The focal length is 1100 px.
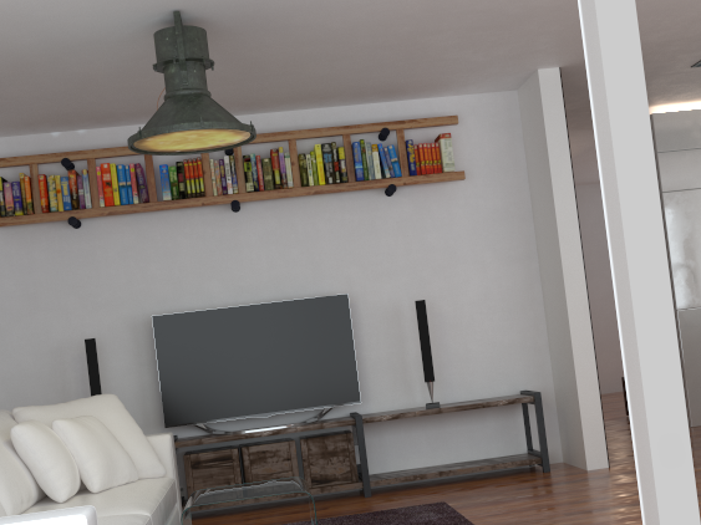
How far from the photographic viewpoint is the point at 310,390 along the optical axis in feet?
22.8

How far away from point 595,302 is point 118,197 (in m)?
7.55

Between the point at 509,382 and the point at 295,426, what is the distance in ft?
4.85

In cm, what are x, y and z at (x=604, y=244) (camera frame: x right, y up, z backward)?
(304, 22, -1312)

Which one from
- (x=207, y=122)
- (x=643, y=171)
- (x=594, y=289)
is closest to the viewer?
(x=643, y=171)

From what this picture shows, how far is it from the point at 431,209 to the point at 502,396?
1321mm

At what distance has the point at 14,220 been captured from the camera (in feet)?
22.7

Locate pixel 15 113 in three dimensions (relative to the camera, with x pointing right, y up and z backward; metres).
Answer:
(-1.93, 0.86, -6.53)

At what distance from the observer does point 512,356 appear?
23.8 feet

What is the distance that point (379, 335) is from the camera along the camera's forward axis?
720cm

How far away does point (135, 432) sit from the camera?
18.3 feet

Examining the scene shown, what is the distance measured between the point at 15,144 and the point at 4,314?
42.1 inches

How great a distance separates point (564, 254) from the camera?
6798 mm

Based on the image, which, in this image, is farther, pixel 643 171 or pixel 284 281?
pixel 284 281

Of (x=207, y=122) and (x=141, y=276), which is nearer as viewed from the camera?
(x=207, y=122)

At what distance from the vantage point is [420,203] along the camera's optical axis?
7.30 m

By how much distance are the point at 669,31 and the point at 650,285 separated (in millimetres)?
4444

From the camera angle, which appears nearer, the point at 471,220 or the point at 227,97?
the point at 227,97

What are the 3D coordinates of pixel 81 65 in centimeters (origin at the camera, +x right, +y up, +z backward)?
(-135, 99, -568)

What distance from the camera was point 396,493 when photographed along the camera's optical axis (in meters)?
6.76

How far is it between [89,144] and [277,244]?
1.34m

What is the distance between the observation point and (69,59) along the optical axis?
5.54 metres

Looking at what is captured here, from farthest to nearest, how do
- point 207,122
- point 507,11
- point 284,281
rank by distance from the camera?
1. point 284,281
2. point 507,11
3. point 207,122
